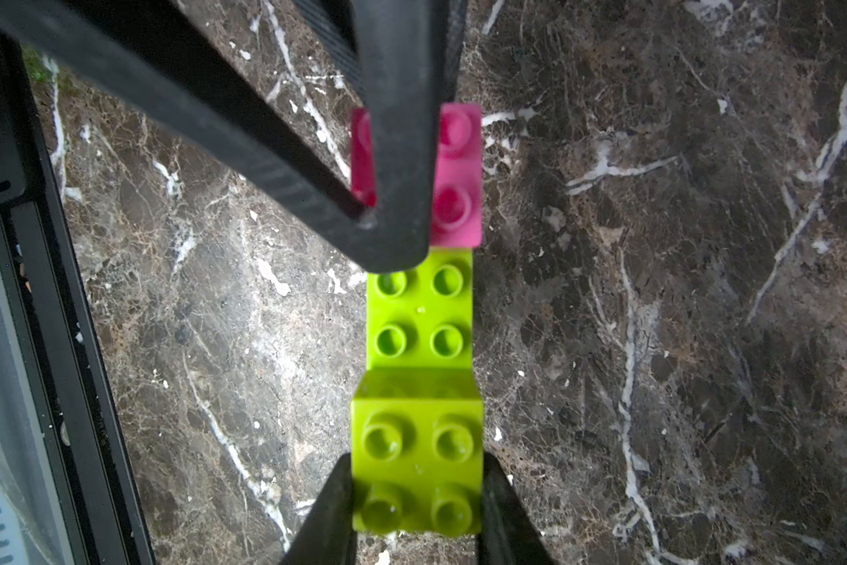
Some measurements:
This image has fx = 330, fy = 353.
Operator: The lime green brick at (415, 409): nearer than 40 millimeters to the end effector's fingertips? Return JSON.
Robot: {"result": true}
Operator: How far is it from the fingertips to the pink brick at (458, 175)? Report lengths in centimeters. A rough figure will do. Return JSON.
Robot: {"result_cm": 8}
